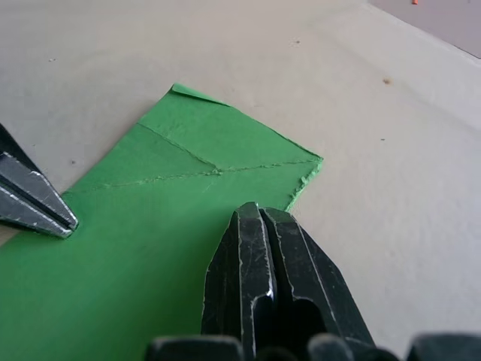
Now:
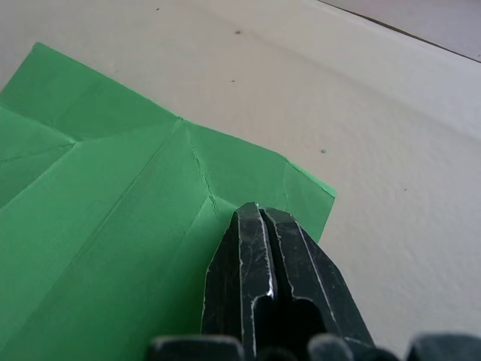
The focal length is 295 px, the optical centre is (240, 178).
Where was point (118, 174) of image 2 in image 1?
hidden
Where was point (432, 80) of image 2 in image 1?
out of view
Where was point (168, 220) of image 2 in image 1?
hidden
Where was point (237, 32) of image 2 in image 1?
[383, 83]
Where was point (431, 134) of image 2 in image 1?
out of view
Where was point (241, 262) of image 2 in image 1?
on the gripper
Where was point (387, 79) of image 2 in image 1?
out of view
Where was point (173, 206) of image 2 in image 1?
hidden
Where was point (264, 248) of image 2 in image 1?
on the gripper
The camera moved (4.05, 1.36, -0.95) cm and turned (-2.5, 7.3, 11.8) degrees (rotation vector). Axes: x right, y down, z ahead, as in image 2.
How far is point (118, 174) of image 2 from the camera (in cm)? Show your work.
Match in image 1: hidden, so can't triangulate
Estimated depth ~ 11.0 cm
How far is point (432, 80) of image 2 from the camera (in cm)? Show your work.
Match in image 1: out of view, so can't triangulate
Estimated depth ~ 14.0 cm
